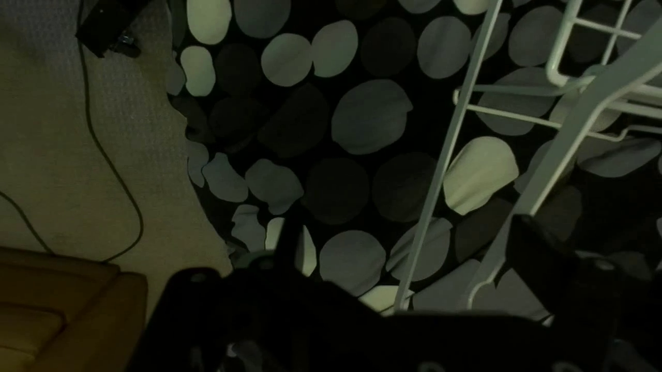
1. what is distance of the point at (154,168) to the camera
(1) 1170 mm (2) 631 mm
1
2. What is the depth value of the point at (515,168)?
(1) 410 mm (2) 219 mm
1
3. Would the point at (267,46) be more than 200 mm from the camera in this shot?
(1) No (2) Yes
2
4. Work out how far the point at (391,308) is from the camera's viewpoint.
(1) 889 mm (2) 1819 mm (3) 435 mm
3
5. From the camera, how far is the point at (9,226)?
(1) 2202 mm (2) 1212 mm (3) 4000 mm (4) 667 mm
2
6. From where this photo was taken, how far away is the point at (366,37)?
(1) 697 mm (2) 1376 mm (3) 353 mm (4) 179 mm
3
